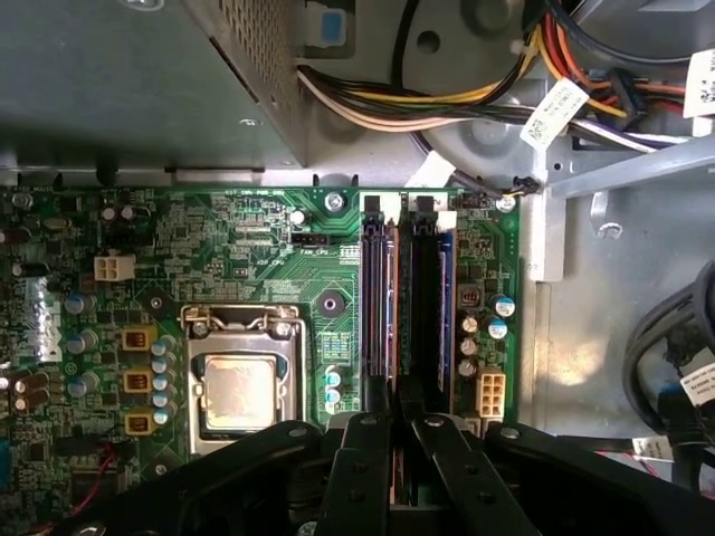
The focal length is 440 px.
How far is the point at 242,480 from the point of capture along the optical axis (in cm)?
9.2

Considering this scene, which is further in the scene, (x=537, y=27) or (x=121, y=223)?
(x=121, y=223)

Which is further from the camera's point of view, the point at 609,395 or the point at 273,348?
the point at 609,395

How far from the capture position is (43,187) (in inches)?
7.36

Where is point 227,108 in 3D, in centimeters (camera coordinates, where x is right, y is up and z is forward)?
(-3.2, 4.0, 10.7)

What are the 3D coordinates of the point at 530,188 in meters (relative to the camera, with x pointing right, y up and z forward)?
(0.072, 0.036, 0.185)

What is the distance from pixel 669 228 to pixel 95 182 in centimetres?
26.2

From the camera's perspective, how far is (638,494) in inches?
3.22

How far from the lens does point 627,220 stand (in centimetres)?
20.4

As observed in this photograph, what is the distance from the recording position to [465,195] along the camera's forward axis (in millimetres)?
185

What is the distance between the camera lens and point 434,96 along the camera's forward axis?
0.186 m

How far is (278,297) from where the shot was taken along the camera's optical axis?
0.621ft

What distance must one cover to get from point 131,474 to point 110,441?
0.057 ft

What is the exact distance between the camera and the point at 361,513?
0.075 m

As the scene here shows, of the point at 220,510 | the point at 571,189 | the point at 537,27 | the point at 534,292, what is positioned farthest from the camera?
the point at 534,292

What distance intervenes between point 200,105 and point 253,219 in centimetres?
8.5

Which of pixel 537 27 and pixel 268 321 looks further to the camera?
pixel 268 321

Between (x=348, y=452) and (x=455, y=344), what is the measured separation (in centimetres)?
9.3

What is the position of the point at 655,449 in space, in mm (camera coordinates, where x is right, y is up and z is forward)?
(119, -71, 176)

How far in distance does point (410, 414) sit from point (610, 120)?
13.9 centimetres

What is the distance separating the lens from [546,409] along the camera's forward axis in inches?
8.24

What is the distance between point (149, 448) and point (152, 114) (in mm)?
149

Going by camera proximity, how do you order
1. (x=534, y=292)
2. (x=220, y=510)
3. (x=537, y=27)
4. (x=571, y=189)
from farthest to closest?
(x=534, y=292) → (x=571, y=189) → (x=537, y=27) → (x=220, y=510)
